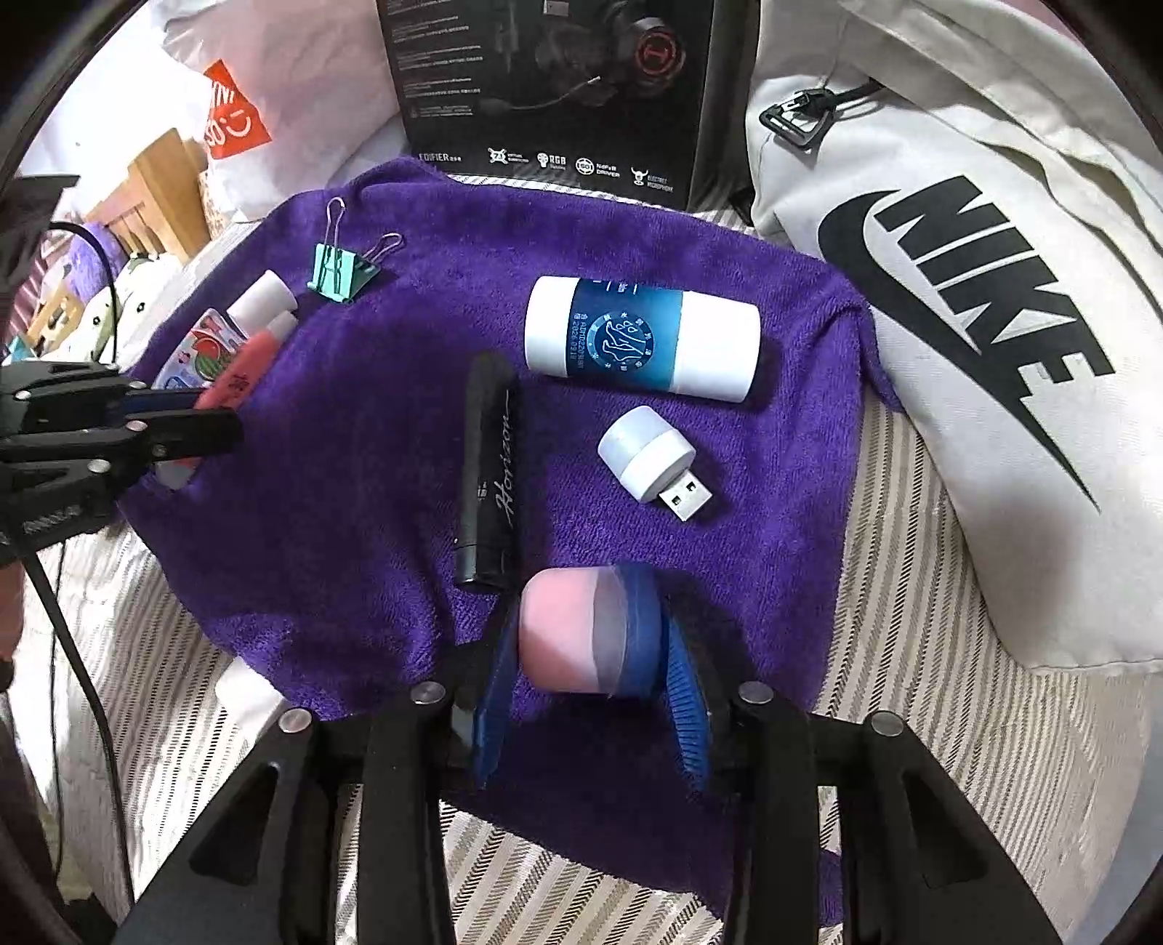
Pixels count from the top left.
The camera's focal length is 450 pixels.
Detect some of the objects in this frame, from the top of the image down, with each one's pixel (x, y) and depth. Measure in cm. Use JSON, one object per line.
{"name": "teal binder clip", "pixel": [339, 275], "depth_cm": 17.8}
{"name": "white and blue bottle", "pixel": [615, 334], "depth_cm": 13.2}
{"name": "pink tube", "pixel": [235, 383], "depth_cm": 13.1}
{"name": "white USB light", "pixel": [650, 459], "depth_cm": 12.3}
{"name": "black marker pen", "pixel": [485, 541], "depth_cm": 11.8}
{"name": "purple towel", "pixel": [316, 552], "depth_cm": 13.5}

